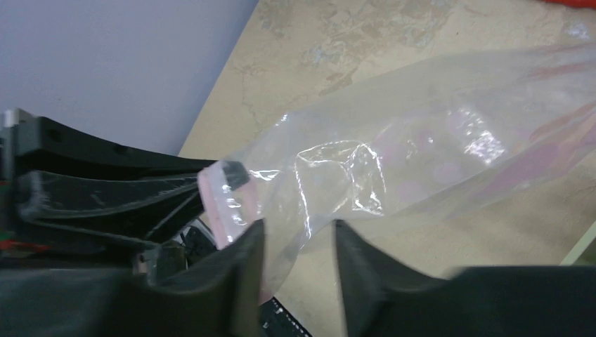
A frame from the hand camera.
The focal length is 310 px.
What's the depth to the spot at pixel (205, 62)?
Maybe 629 millimeters.
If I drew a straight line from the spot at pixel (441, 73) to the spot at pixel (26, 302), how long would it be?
417 millimeters
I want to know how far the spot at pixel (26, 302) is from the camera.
Close to 32 millimeters.
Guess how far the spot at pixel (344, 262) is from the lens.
The depth is 107 millimeters.
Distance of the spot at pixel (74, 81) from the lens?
Close to 492 millimeters.
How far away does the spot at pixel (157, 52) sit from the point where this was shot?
Maybe 559 millimeters.
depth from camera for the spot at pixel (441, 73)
Depth: 372 millimeters.
